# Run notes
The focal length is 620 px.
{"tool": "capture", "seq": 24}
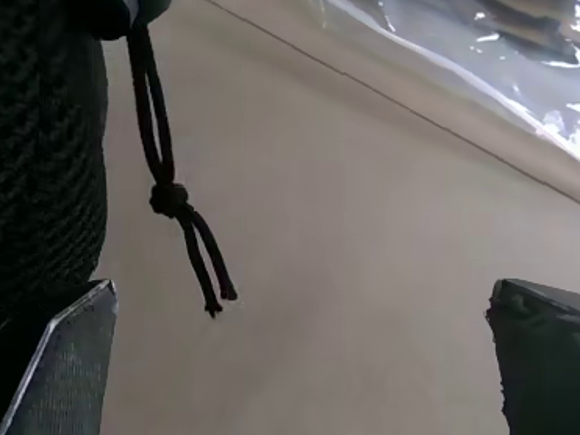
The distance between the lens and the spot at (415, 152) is 25.7 centimeters.
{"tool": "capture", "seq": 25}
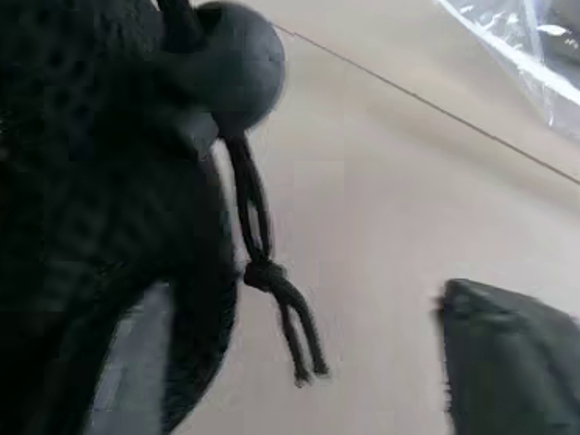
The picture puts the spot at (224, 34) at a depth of 9.4 centimeters.
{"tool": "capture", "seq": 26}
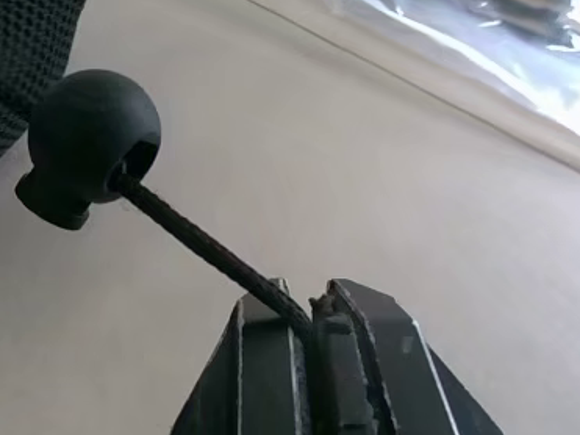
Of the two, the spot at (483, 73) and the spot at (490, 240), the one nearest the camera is the spot at (490, 240).
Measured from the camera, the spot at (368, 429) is 6.6 centimeters away.
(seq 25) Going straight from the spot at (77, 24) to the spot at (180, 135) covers 2.0 centimeters.
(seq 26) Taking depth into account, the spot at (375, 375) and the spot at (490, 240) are 17.3 centimeters apart.
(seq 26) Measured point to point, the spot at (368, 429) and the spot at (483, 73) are 26.6 centimeters apart.
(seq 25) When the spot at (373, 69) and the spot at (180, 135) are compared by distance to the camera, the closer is the spot at (180, 135).
